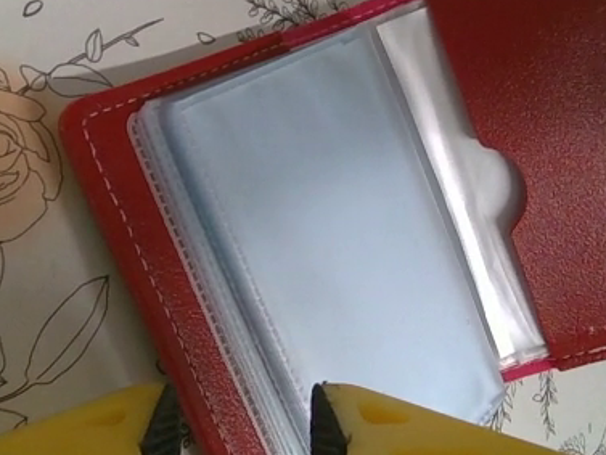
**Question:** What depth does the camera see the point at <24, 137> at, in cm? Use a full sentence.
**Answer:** The point at <24, 137> has a depth from the camera of 9.7cm.

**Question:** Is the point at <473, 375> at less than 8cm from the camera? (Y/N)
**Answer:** N

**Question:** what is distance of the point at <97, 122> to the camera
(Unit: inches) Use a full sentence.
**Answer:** The point at <97, 122> lies at roughly 3.9in from the camera.

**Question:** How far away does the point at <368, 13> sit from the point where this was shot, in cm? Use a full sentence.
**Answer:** The camera is separated from the point at <368, 13> by 14.2cm.

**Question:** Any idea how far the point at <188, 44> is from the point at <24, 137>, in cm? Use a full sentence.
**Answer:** The distance separating the point at <188, 44> and the point at <24, 137> is roughly 4.0cm.

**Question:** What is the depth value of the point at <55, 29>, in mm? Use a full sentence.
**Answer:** The camera sees the point at <55, 29> at a depth of 102mm.

